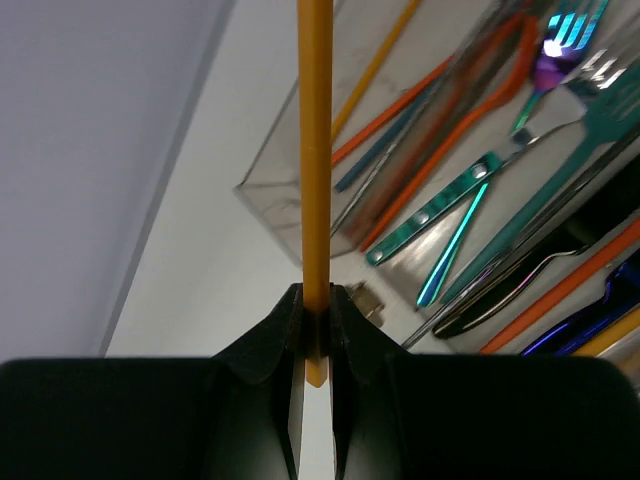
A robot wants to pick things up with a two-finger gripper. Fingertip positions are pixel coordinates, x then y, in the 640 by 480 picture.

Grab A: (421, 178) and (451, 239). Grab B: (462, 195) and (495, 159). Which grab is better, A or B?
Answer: A

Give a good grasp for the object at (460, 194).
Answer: [[422, 187], [454, 228]]

